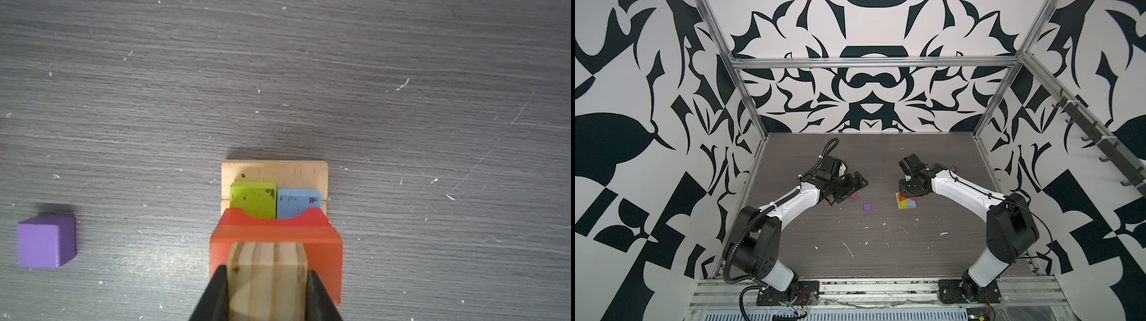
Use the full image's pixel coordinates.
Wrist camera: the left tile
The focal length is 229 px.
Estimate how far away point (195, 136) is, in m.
0.17
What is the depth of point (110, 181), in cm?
17.4
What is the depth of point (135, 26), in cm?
16.4
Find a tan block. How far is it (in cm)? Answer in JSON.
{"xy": [266, 297], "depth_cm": 8.0}
